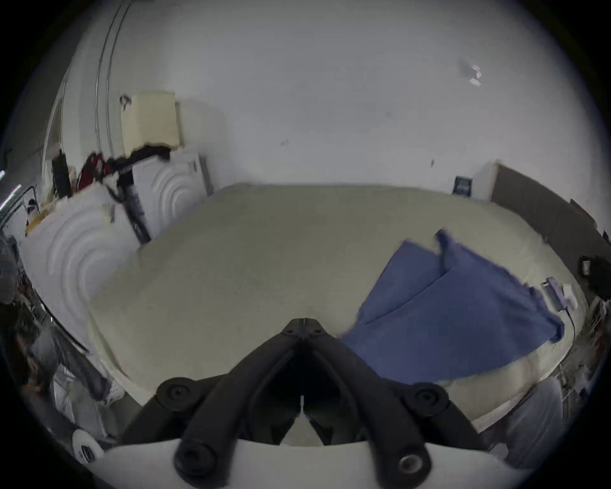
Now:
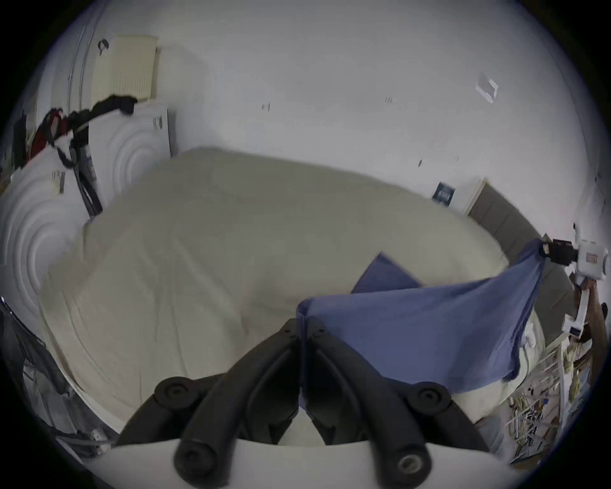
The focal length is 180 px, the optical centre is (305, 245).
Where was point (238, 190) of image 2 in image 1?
[276, 213]
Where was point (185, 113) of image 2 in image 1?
[213, 156]
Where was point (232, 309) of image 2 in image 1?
[285, 296]
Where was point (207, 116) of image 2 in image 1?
[234, 157]
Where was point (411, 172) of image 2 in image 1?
[425, 173]
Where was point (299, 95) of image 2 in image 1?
[310, 125]
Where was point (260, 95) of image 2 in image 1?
[277, 131]
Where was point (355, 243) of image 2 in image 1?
[382, 238]
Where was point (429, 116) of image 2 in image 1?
[427, 116]
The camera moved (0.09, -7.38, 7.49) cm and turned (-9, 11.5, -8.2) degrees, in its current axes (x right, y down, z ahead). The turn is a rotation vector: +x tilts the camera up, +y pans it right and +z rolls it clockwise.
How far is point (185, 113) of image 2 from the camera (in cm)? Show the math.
Same point in image 1: (213, 156)
Lens distortion: too large to triangulate
Estimated depth ≈ 76.1 cm
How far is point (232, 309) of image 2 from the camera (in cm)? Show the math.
Same point in image 1: (285, 296)
Lens distortion: too large to triangulate
Estimated depth ≈ 27.8 cm
